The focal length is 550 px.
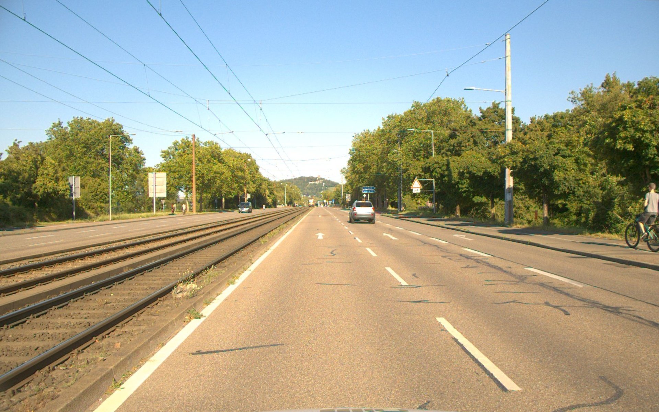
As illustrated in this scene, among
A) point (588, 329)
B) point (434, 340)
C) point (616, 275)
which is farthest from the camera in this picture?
point (616, 275)

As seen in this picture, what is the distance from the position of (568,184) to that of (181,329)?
25.5 metres

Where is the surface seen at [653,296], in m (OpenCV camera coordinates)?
(5.33, 1.50, 9.26)

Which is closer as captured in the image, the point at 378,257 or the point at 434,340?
the point at 434,340

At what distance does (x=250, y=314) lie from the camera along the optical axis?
25.0ft

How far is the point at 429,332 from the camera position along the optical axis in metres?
6.70

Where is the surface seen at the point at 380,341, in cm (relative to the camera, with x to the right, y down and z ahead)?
(52, 150, 627)

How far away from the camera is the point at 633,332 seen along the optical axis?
6.63 meters

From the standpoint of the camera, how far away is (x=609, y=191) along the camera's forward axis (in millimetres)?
29173

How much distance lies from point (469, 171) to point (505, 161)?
8.63 m

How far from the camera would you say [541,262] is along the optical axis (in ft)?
48.2

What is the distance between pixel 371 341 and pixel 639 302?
5.05 meters

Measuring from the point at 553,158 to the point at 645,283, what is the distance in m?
17.3

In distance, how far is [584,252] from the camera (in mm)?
17378

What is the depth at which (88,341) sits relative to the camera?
6464 millimetres

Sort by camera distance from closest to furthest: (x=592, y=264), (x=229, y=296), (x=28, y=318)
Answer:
1. (x=28, y=318)
2. (x=229, y=296)
3. (x=592, y=264)

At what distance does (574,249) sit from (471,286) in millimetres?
9191

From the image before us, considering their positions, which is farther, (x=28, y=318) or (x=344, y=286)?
(x=344, y=286)

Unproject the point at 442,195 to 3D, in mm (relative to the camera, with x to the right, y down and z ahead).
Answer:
(11150, -725, 57567)

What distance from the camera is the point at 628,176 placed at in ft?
70.4

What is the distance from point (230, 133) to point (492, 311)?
2821cm

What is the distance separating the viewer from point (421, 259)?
15.2 meters

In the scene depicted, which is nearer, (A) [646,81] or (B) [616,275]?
(B) [616,275]
